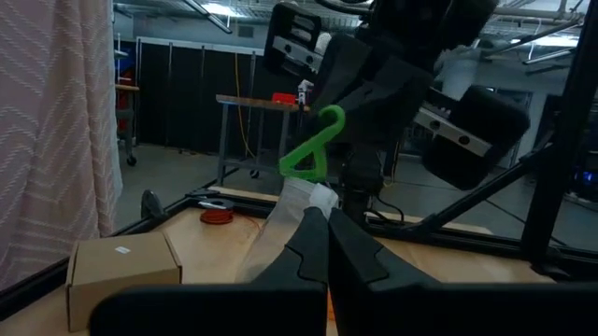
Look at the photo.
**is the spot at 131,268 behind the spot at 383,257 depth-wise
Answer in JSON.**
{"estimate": true}

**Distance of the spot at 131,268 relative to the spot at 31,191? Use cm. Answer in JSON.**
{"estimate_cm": 91.8}

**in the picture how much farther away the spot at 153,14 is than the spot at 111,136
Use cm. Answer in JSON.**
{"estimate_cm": 382.9}

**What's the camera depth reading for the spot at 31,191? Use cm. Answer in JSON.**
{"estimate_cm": 94.7}

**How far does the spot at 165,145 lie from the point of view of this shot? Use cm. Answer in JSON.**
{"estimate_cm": 475.5}

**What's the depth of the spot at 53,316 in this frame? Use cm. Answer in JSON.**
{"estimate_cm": 31.0}

